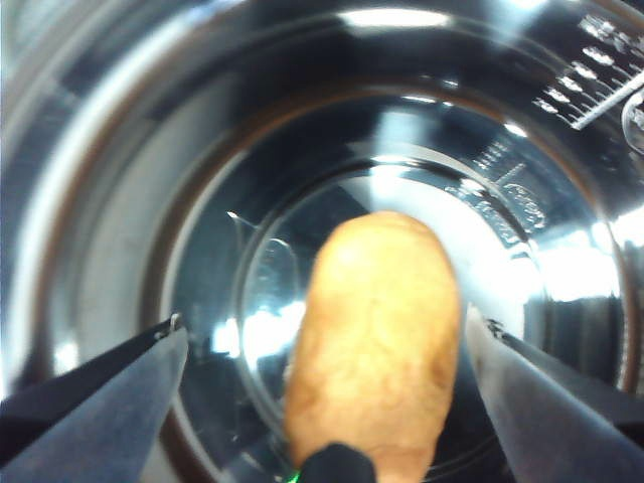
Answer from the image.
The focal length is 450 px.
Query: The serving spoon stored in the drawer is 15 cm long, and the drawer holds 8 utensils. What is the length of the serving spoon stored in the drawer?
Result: The serving spoon is 15 cm long.
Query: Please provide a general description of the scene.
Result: The photo looks down into a shiny, reflective round vessel with graduated markings on its inner wall. A single oblong, yellowish-tan item resembling a potato rests inside it. The fingers of a gripper extend into view from the lower left and lower right.
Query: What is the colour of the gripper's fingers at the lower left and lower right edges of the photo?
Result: Grey and black
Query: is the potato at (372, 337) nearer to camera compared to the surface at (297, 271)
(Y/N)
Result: Y
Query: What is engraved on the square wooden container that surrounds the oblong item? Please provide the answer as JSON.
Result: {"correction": "The container is not square or wooden; it is round and made of shiny metal.", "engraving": "measurement markings"}
